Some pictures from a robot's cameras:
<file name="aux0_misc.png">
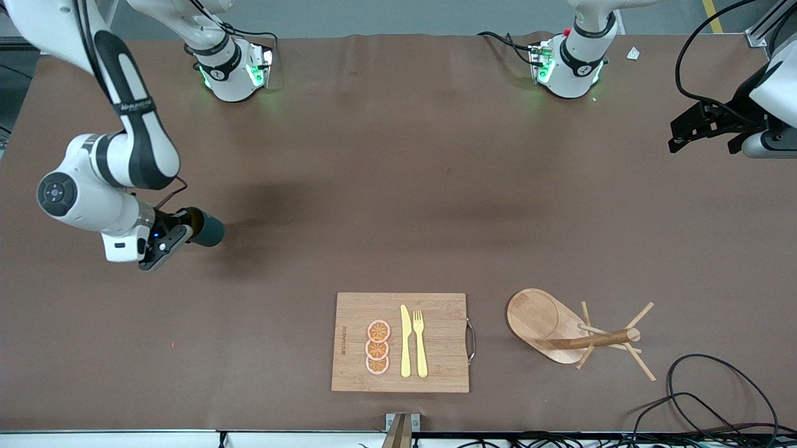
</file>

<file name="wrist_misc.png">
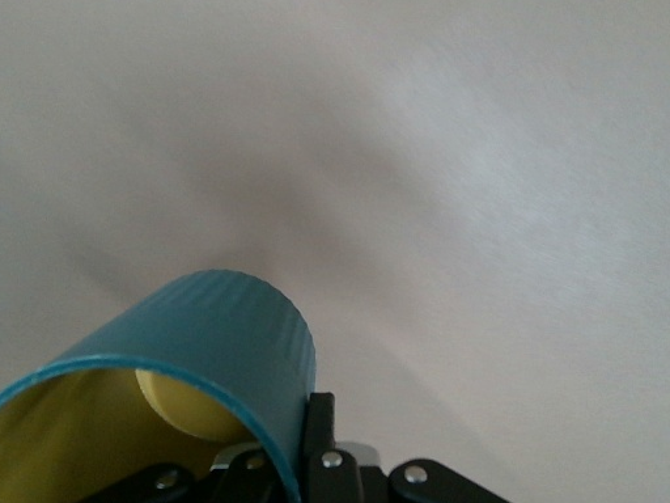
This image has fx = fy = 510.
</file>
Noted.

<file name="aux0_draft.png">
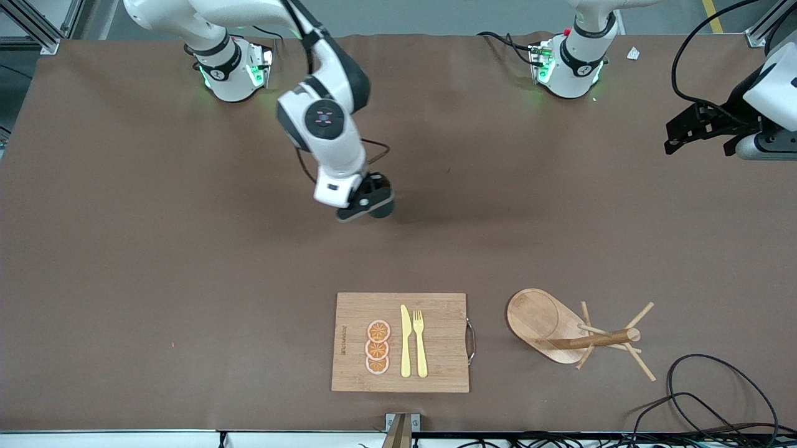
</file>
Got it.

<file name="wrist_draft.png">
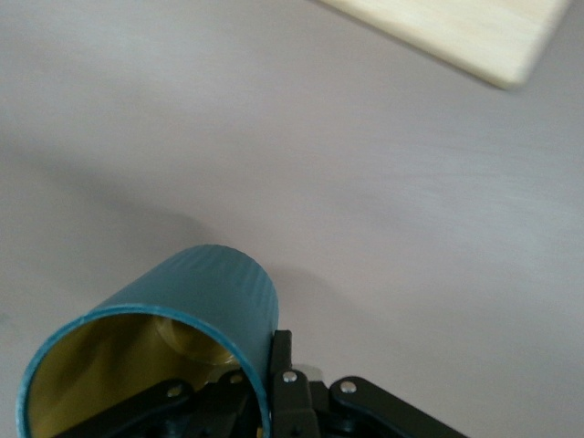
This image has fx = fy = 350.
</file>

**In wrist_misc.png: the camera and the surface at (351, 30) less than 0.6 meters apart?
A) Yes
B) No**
A)

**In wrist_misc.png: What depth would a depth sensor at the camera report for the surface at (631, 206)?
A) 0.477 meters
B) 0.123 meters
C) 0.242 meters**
C)

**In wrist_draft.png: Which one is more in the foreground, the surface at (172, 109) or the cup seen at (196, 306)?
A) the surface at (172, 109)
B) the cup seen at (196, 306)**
B)

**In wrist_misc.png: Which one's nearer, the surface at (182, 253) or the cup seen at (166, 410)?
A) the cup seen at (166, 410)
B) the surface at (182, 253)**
A)

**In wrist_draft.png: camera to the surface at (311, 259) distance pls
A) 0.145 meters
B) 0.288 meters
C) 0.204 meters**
B)

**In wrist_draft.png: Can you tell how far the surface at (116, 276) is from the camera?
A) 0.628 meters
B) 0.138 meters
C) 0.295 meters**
C)

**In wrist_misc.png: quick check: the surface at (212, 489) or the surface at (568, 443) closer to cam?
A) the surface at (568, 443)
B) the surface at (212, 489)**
B)

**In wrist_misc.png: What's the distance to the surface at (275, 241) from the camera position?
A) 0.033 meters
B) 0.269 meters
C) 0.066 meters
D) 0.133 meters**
B)

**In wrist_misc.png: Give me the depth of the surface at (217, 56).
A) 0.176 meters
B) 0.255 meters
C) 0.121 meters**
B)

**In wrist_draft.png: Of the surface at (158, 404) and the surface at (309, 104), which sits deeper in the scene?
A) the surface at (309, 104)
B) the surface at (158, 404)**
A)

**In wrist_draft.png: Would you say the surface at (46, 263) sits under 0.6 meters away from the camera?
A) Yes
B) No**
A)

